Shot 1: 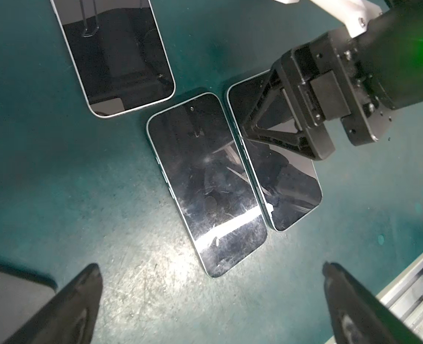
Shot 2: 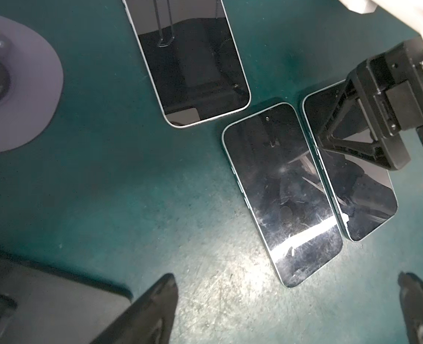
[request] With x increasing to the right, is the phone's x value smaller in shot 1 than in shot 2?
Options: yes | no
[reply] yes
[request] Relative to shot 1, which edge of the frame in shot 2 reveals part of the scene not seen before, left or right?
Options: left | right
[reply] left
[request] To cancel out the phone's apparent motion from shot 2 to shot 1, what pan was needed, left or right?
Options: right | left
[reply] left
